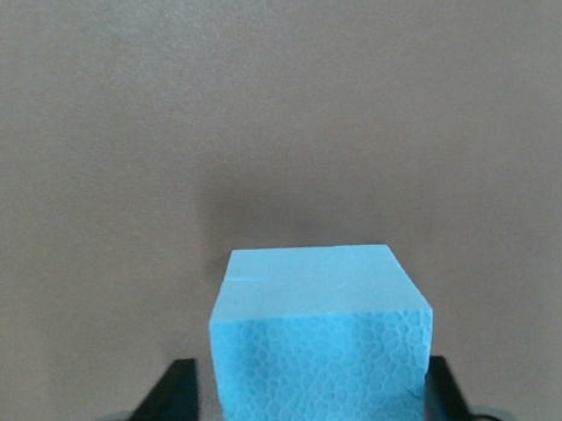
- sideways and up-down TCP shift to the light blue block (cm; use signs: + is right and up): 0.5, 3.0
